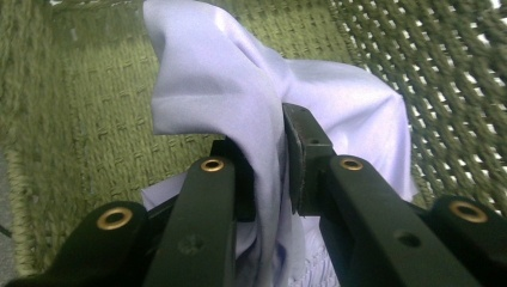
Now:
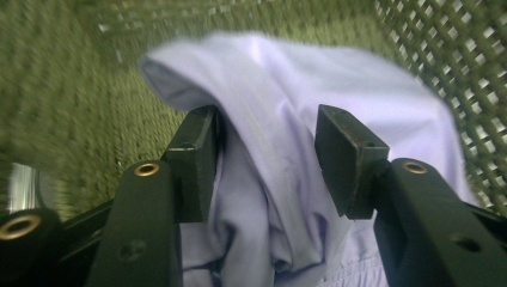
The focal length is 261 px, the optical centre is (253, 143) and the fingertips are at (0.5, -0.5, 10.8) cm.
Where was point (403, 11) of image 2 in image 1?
[353, 2]
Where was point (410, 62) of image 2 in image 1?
[359, 51]
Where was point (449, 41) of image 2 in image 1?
[389, 30]
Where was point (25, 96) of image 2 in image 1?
out of view
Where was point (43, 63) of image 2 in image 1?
out of view
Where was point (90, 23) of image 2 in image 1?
out of view
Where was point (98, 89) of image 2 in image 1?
[52, 66]
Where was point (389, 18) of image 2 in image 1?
[341, 9]
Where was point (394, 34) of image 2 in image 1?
[345, 24]
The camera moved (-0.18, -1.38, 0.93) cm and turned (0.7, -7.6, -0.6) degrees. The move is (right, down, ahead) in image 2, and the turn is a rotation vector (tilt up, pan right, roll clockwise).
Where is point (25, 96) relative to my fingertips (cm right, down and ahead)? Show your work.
In image 1: out of view, so can't triangulate
Estimated depth ≈ 11.5 cm
Right of the camera ≈ -10.2 cm
Down from the camera ≈ -2.1 cm
Offset = (right, down, depth) − fingertips = (-10.2, -2.1, 11.5) − (0.5, -0.5, 10.8) = (-10.7, -1.6, 0.7) cm
Is that point where the fingertips would close? no
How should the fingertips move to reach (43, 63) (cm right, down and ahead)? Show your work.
In image 1: out of view, so can't triangulate
Estimated depth ≈ 13.4 cm
Right of the camera ≈ -10.9 cm
Down from the camera ≈ -4.2 cm
Offset = (right, down, depth) − fingertips = (-10.9, -4.2, 13.4) − (0.5, -0.5, 10.8) = (-11.4, -3.7, 2.6) cm
Is that point where the fingertips would close? no
